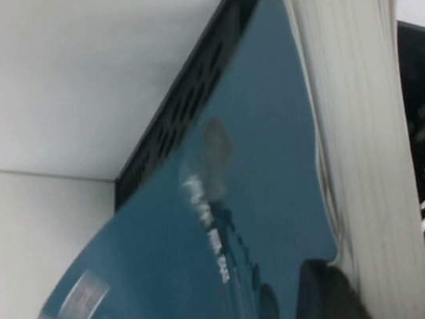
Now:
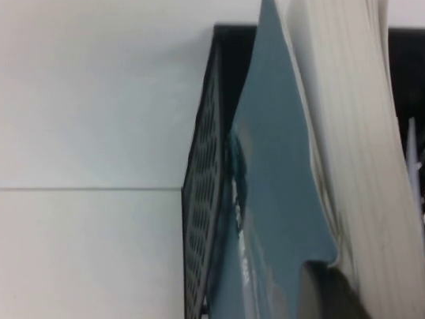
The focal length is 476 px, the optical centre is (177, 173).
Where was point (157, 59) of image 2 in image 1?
[145, 17]
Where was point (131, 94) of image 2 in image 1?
[99, 55]
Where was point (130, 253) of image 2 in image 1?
[51, 244]
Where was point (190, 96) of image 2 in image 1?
[164, 69]
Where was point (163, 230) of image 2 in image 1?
[89, 221]
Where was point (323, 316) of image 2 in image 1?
on the gripper
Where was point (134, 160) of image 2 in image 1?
[73, 138]
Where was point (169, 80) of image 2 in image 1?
[148, 45]
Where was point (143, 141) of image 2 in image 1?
[91, 116]
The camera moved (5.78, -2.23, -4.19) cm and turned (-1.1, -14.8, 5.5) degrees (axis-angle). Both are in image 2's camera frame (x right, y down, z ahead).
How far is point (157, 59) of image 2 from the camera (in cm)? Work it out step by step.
In image 1: (145, 17)
Lens distortion: small
Corrected for the turn = (145, 17) rotated by (1.1, 14.8, -5.5) degrees = (253, 3)
Disparity in x = 253 - 157 = 96 px
Pixels from centre = 253 - 177 = 76 px
Depth = (focal length * move right - pixels from centre * move ahead) / disparity = (476 * 5.78 - 76 * (-4.19)) / 96 = (2751.28 - (-318.44)) / 96 = 3069.72 / 96 = 32.0 cm
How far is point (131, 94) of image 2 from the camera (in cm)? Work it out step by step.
In image 1: (99, 55)
Lens distortion: small
Corrected for the turn = (99, 55) rotated by (1.1, 14.8, -5.5) degrees = (211, 49)
Disparity in x = 211 - 131 = 80 px
Pixels from centre = 211 - 177 = 34 px
Depth = (focal length * move right - pixels from centre * move ahead) / disparity = (476 * 5.78 - 34 * (-4.19)) / 80 = (2751.28 - (-142.46)) / 80 = 2893.74 / 80 = 36.2 cm
